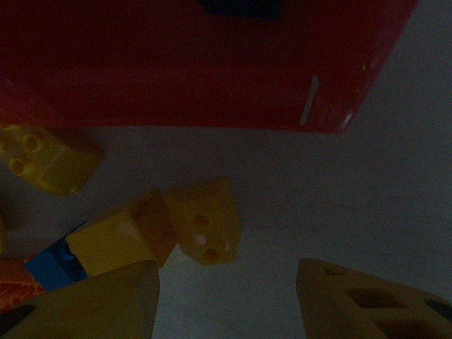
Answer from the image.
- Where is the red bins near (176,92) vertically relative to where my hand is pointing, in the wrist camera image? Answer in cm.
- Up by 5.5 cm.
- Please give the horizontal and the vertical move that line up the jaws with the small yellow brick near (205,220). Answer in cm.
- Left by 0.9 cm, up by 0.1 cm.
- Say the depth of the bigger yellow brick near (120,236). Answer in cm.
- 12.6 cm.
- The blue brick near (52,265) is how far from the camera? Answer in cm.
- 13.7 cm.
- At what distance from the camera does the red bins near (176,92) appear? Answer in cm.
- 9.2 cm.
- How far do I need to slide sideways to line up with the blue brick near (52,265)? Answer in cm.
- Left by 8.6 cm.
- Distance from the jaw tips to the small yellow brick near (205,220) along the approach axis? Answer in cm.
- 2.9 cm.
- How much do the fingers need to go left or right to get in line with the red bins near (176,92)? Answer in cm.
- Left by 1.7 cm.
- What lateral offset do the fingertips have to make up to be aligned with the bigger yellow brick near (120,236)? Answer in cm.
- Left by 4.8 cm.
